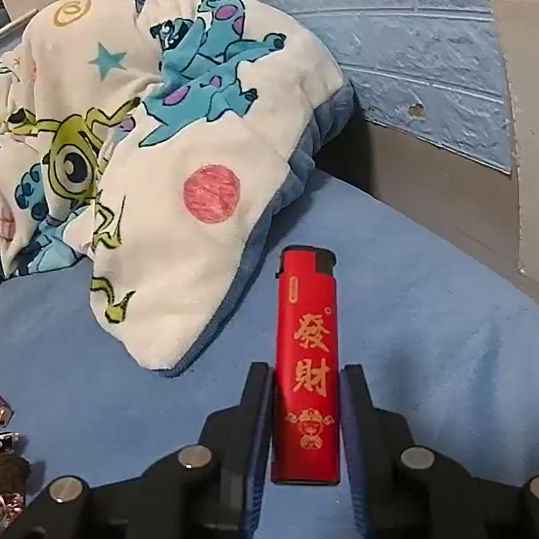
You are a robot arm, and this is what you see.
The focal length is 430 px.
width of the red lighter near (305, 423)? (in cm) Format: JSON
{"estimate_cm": 1.8}

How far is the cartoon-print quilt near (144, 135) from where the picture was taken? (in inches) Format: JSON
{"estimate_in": 16.9}

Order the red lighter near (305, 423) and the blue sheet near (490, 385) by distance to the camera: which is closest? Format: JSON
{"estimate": "red lighter"}

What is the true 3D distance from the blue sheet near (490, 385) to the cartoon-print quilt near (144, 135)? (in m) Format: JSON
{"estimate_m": 0.409}

